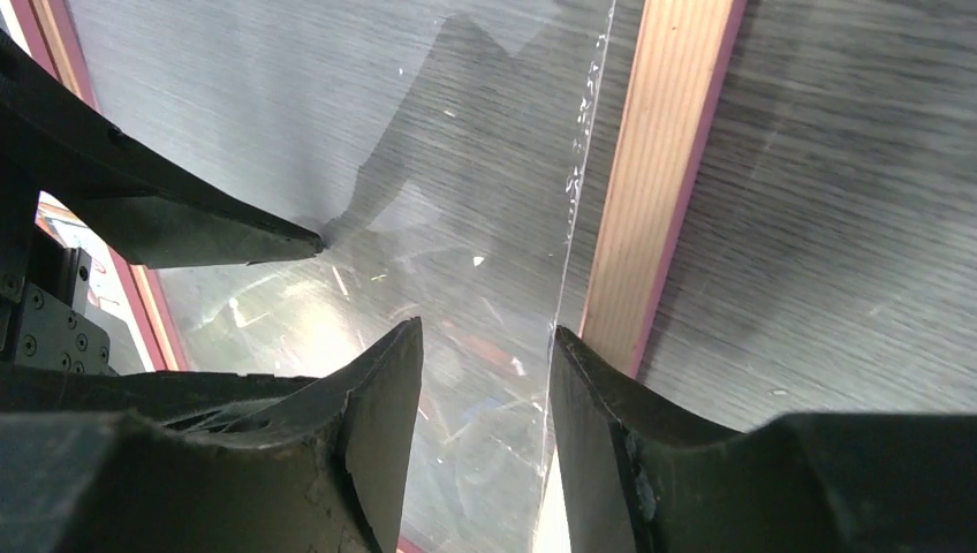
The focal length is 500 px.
To line up with the pane at (385,118), the gripper must shift left.
